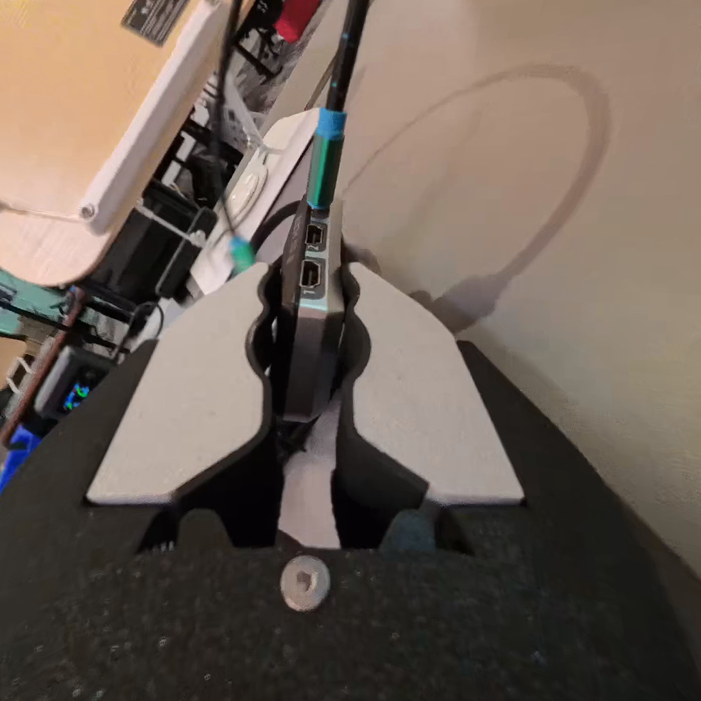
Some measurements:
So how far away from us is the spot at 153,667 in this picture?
4.5 cm
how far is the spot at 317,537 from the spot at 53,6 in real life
43.3 cm
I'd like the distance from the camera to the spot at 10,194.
28.9 cm
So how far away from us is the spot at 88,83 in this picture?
28.4 cm
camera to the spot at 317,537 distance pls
18.1 cm
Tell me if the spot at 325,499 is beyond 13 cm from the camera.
yes
